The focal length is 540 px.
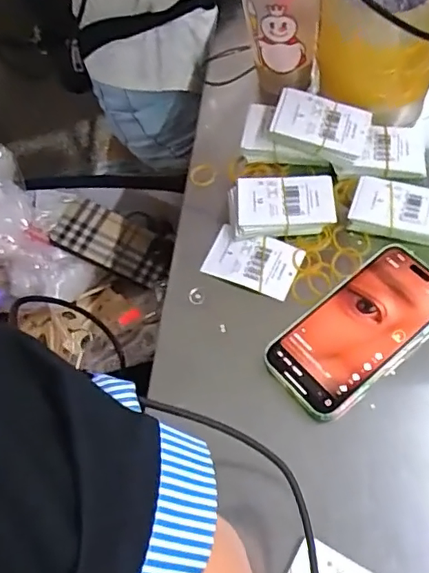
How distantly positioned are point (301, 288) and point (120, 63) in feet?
1.260

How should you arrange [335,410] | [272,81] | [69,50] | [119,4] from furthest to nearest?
[69,50], [119,4], [272,81], [335,410]

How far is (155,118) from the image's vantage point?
2.272 feet

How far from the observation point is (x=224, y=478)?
411 mm

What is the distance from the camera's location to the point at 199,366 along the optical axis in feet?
1.384

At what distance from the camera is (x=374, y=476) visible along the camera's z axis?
0.356m

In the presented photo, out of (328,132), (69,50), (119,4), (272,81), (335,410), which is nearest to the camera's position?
(335,410)

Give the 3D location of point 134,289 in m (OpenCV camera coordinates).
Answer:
(-0.095, 0.004, 0.672)

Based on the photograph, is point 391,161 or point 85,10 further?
point 85,10

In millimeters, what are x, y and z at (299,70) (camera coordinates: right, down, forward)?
(85, -209, 522)

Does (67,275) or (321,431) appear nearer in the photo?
(321,431)

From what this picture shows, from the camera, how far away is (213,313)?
44.0 cm

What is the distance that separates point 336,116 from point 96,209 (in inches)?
13.48

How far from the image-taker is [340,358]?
389 mm

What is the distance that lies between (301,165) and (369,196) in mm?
78

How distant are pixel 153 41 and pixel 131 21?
1.19 inches

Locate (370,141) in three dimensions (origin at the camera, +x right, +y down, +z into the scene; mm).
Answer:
(140, -130, 471)

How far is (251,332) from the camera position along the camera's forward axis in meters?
0.425

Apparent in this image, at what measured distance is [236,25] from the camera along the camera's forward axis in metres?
0.616

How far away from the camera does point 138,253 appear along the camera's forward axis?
2.237 feet

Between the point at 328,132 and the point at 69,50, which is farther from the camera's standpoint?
the point at 69,50

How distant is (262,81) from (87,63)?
0.259 meters

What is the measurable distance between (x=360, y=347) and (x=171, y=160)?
16.96 inches
